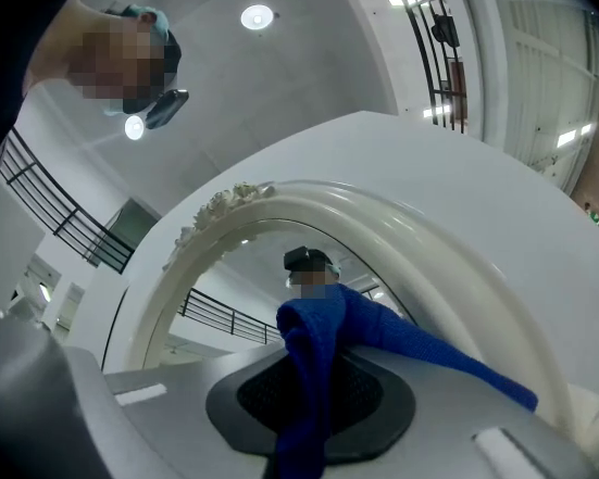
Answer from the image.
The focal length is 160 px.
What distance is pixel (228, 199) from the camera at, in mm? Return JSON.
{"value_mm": 290}
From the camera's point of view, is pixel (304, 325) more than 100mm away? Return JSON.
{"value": false}
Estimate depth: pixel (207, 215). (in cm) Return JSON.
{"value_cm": 30.4}
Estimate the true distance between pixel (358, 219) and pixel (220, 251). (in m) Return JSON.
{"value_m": 0.299}
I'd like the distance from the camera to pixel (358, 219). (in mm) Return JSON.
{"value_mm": 122}
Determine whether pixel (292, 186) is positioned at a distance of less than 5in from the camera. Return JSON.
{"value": false}
